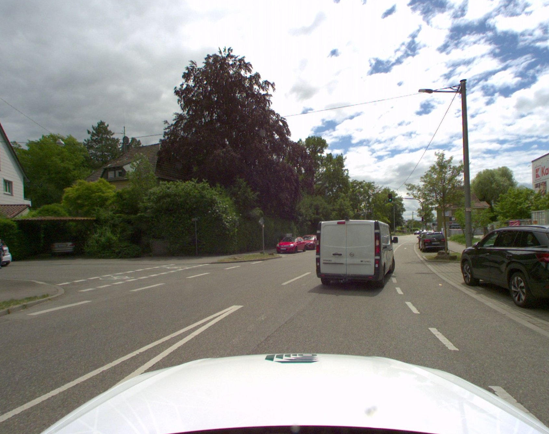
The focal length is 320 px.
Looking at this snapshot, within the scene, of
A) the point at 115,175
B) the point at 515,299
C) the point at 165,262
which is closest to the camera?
the point at 515,299

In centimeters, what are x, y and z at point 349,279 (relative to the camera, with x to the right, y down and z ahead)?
(207, 169, 846)

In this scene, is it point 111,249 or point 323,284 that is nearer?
point 323,284

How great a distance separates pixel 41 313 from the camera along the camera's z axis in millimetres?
7233

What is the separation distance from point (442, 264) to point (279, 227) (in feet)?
70.4

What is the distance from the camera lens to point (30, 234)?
2365cm

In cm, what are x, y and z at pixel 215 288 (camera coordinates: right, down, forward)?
(-174, 211, 941)

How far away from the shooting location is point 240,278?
446 inches

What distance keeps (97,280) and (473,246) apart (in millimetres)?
13311

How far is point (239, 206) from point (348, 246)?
2264 cm

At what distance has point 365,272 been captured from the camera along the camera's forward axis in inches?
330

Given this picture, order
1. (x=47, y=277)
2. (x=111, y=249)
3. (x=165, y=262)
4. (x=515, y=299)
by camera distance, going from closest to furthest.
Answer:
(x=515, y=299)
(x=47, y=277)
(x=165, y=262)
(x=111, y=249)

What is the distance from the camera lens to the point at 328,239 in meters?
8.90

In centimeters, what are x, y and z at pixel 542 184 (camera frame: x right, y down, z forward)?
(3864, -457, 4419)

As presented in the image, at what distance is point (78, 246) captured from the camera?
2326 cm

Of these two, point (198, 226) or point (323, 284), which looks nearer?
point (323, 284)

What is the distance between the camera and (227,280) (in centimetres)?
1126

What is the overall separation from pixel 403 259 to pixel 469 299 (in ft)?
36.8

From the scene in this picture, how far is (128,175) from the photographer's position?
2688 cm

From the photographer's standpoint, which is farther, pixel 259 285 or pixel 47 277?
pixel 47 277

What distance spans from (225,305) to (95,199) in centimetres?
2258

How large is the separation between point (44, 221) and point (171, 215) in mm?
7827

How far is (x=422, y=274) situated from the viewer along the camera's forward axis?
1138 cm
